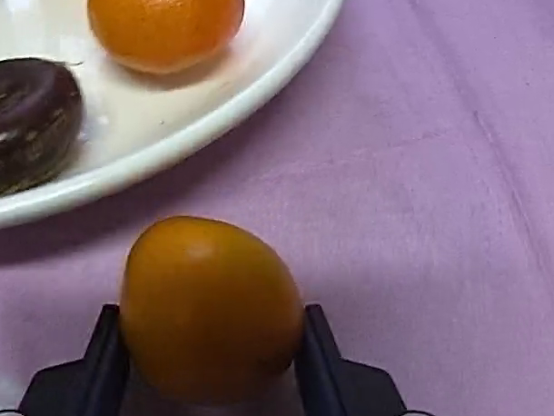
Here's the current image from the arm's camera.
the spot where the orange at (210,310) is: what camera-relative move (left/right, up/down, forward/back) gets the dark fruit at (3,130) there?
4.6 cm to the right, 3.5 cm down and 2.0 cm back
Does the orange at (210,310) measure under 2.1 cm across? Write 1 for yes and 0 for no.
0
